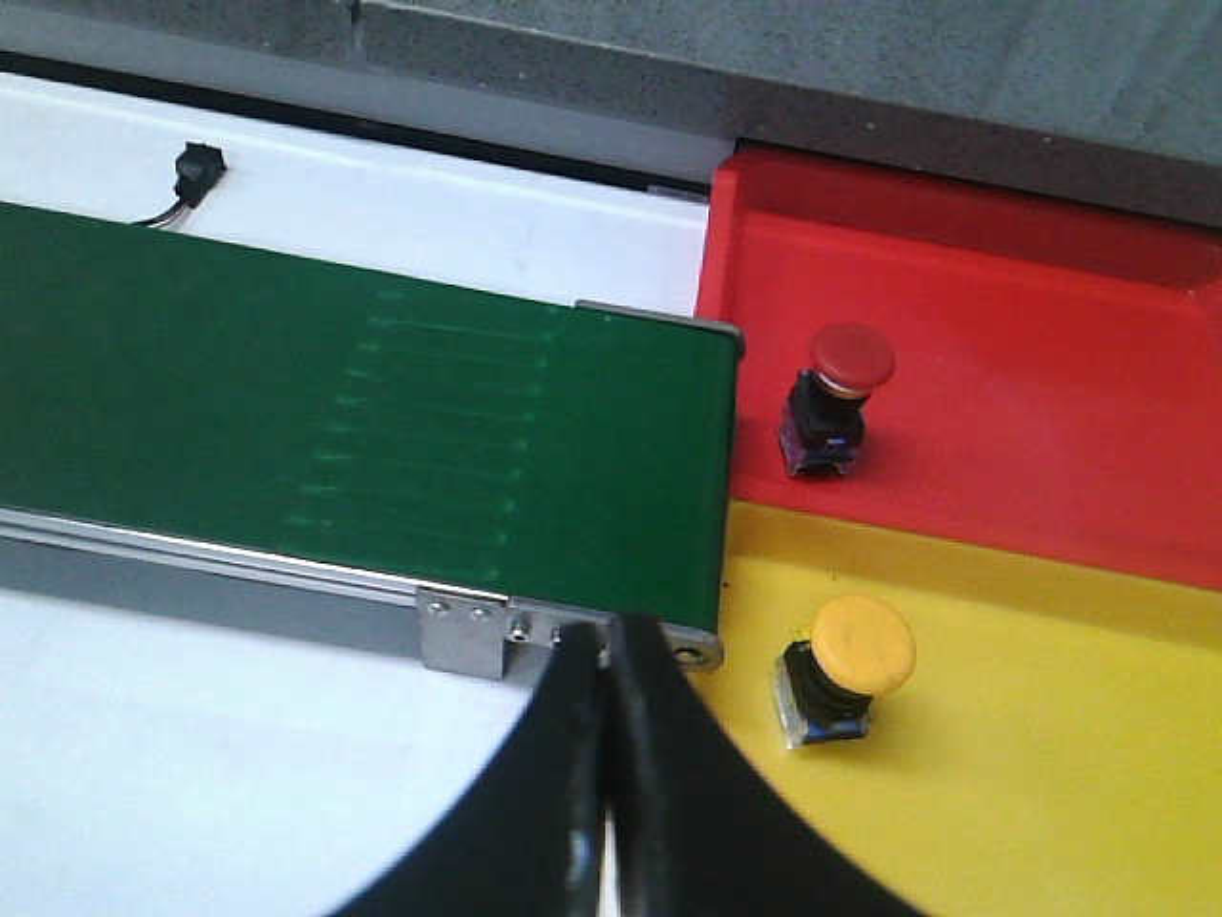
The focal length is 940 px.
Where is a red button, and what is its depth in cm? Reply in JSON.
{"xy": [850, 362], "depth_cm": 41.0}
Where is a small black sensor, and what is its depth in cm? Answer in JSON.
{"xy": [193, 170], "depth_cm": 54.1}
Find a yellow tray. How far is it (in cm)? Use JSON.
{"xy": [1032, 824], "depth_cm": 37.7}
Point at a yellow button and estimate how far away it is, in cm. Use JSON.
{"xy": [860, 648], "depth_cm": 33.5}
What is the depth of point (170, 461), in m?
0.357
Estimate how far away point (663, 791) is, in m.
0.076
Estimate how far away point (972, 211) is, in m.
0.553
